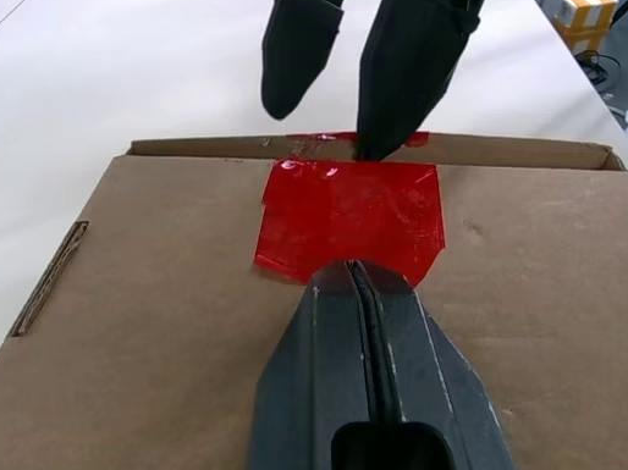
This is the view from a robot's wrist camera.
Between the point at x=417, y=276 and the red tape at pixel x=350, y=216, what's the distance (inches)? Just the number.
0.9
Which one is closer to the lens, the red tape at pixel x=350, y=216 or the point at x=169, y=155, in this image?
red tape at pixel x=350, y=216
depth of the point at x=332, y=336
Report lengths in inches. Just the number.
2.7
